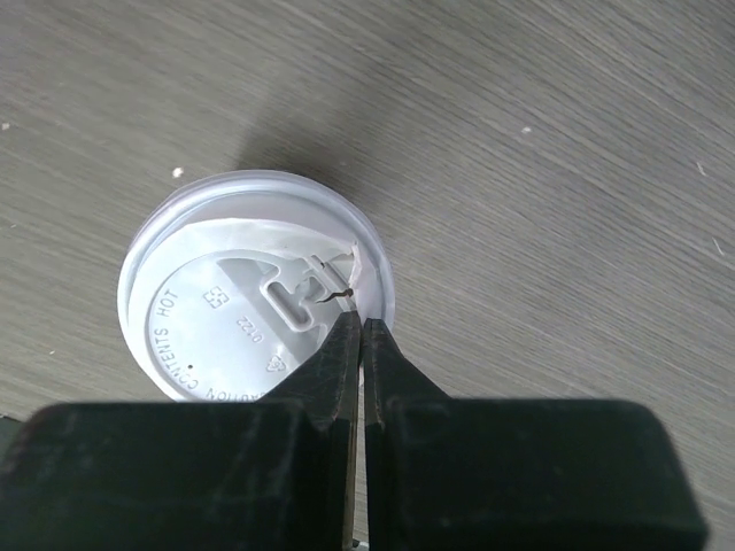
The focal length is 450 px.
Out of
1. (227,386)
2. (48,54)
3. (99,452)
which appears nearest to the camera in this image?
(99,452)

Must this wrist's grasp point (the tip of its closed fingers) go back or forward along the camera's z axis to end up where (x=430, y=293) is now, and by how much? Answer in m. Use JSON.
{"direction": "forward", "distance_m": 0.101}

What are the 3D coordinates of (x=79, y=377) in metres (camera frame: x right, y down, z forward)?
(-0.172, 0.061, 0.265)

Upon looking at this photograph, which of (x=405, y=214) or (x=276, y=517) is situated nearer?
(x=276, y=517)

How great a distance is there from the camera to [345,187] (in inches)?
8.95

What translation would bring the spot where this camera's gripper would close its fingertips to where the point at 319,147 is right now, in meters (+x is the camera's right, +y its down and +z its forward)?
(-0.021, -0.080, 0.070)

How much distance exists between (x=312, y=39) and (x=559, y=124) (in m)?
0.124

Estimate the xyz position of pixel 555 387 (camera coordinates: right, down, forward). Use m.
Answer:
(0.115, 0.070, 0.277)

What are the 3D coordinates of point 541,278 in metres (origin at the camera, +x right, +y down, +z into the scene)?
(0.096, 0.002, 0.249)

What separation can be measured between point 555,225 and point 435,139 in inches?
3.13

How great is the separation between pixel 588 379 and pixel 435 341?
3.99 inches

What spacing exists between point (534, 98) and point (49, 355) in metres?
0.299

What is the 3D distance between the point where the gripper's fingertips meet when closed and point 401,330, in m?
0.113

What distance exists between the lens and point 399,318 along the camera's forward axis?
25.6 centimetres

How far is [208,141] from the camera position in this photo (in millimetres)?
217

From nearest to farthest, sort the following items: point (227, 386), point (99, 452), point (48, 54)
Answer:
1. point (99, 452)
2. point (227, 386)
3. point (48, 54)

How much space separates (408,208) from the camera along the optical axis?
0.762ft

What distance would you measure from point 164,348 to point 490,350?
0.185 meters

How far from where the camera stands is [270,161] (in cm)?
22.1

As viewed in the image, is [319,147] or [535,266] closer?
[319,147]

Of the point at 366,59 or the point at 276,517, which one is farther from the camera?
the point at 366,59

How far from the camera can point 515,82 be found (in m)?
0.211

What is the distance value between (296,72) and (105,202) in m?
0.117

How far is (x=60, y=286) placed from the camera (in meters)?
0.243

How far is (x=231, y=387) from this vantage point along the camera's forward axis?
15.1cm

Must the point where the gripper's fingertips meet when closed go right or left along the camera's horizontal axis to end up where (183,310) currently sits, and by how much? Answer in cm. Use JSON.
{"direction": "left", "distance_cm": 5.6}

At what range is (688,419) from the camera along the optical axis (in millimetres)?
291
